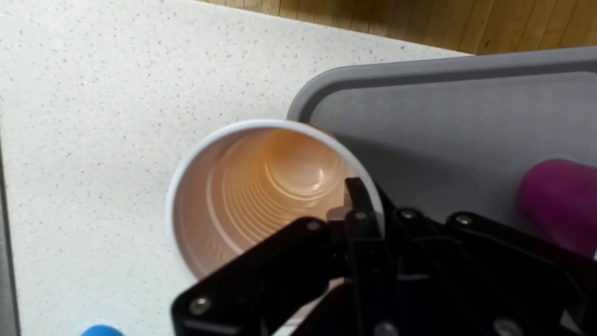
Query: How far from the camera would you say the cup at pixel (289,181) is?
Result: About 25.1 cm.
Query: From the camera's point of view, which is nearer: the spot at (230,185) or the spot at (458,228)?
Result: the spot at (458,228)
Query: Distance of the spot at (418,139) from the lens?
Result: The camera is 31.3 cm from the spot at (418,139).
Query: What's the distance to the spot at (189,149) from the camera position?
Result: The camera is 33.8 cm from the spot at (189,149).
